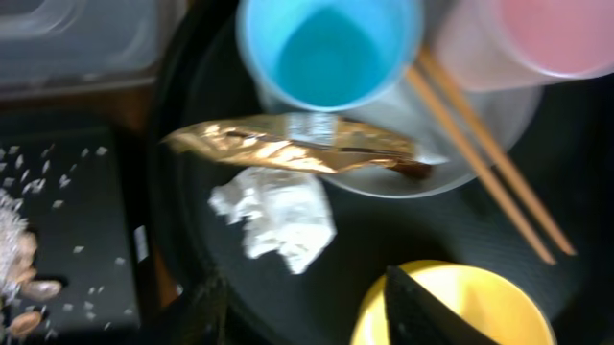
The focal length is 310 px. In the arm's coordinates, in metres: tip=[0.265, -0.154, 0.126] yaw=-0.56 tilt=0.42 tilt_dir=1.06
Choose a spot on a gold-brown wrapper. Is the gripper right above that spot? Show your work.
Gold-brown wrapper: pixel (317, 143)
Spot straight below the gripper: (310, 220)
Offset right in the image ≈ 0.005 m
Offset up in the image ≈ 0.049 m
Image right, in the arm's axes = (cos(yaw), sin(yaw)) = (cos(-0.56), sin(-0.56)) = (0.847, -0.531)
Image up, in the arm's axes = (-sin(yaw), cos(yaw)) = (0.531, 0.847)
Move = offset right × image right + offset up × image up = 0.005 × (0.847, -0.531) + 0.049 × (0.531, 0.847) = (0.030, 0.039) m
Target = tip + move = (0.265, -0.154) + (0.030, 0.039) = (0.295, -0.115) m
Length of the move = √(0.030² + 0.039²) = 0.049 m
Lined up (within 0.02 m)? 0.049 ≥ 0.02, so no
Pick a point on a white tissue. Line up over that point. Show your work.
White tissue: pixel (275, 196)
Spot straight below the gripper: (310, 220)
Offset right in the image ≈ -0.023 m
Offset up in the image ≈ 0.014 m
Image right, in the arm's axes = (cos(yaw), sin(yaw)) = (cos(-0.56), sin(-0.56)) = (0.847, -0.531)
Image up, in the arm's axes = (-sin(yaw), cos(yaw)) = (0.531, 0.847)
Move = offset right × image right + offset up × image up = -0.023 × (0.847, -0.531) + 0.014 × (0.531, 0.847) = (-0.012, 0.024) m
Target = tip + move = (0.265, -0.154) + (-0.012, 0.024) = (0.253, -0.130) m
Length of the move = √((-0.012)² + 0.024²) = 0.027 m
Lined up already (within 0.02 m)? 0.027 ≥ 0.02, so no
